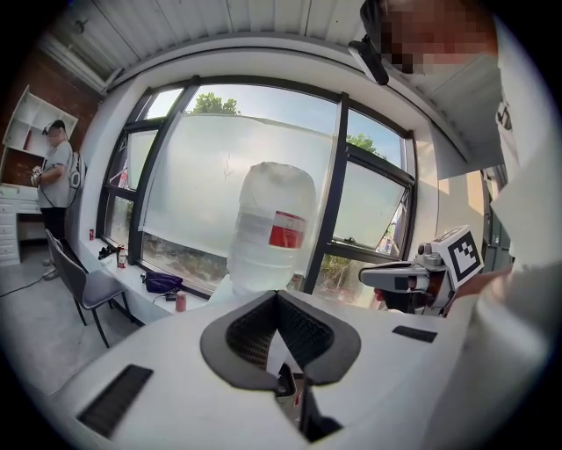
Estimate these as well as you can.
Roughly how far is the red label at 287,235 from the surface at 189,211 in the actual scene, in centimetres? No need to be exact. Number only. 101
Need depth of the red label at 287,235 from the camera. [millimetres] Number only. 388
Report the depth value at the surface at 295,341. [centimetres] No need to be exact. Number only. 7
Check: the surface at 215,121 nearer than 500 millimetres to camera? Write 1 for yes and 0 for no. 0
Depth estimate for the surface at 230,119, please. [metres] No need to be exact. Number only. 1.02
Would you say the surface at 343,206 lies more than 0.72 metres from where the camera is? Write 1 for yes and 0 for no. 1
